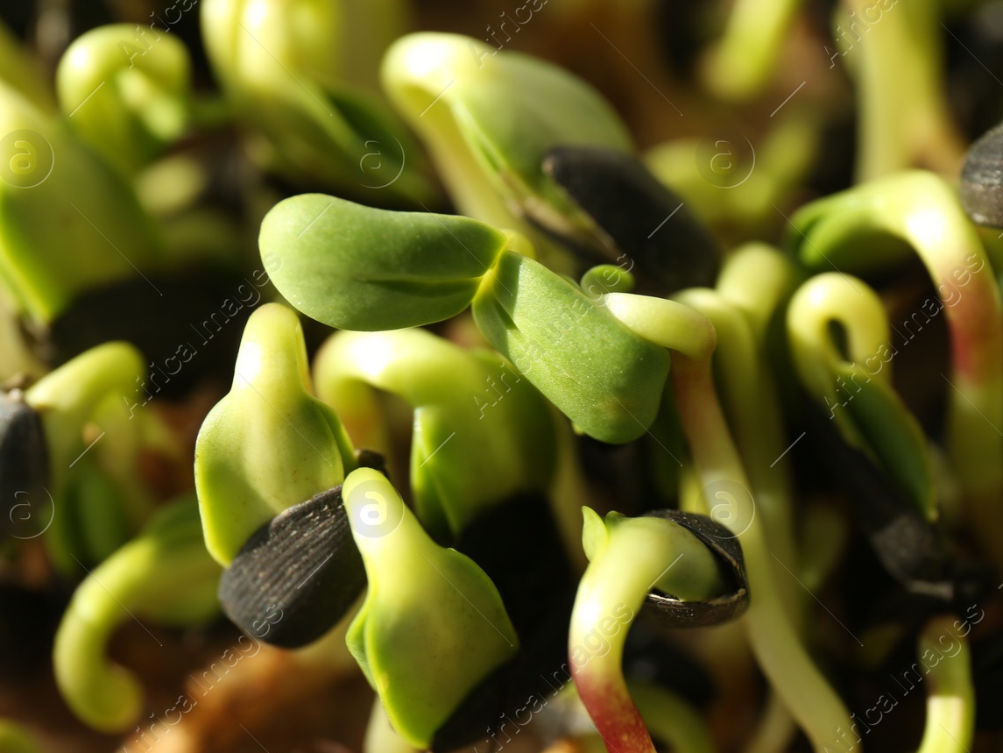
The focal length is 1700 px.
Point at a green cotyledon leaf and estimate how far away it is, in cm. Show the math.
Pixel: (420, 614)
Edge pixels: (370, 469), (451, 713)
Size in pixels = √((451 - 370)² + (713 - 469)²) = 257 px
True size ≈ 1.3 cm
Depth = focal length · true size / size in pixels = 1700 · 1.3 / 257 = 8.6 cm
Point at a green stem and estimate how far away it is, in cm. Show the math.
Pixel: (124, 596)
Edge pixels: (71, 708), (197, 509)
Size in pixels = √((197 - 71)² + (708 - 509)²) = 236 px
True size ≈ 1.4 cm
Depth = focal length · true size / size in pixels = 1700 · 1.4 / 236 = 10.1 cm
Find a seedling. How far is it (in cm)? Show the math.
Pixel: (455, 280)
Edge pixels: (264, 217), (660, 386)
Size in pixels = √((660 - 264)² + (386 - 217)²) = 431 px
True size ≈ 2.1 cm
Depth = focal length · true size / size in pixels = 1700 · 2.1 / 431 = 8.3 cm
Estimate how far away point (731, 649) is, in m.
0.100
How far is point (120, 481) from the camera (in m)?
0.102
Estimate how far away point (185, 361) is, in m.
0.105
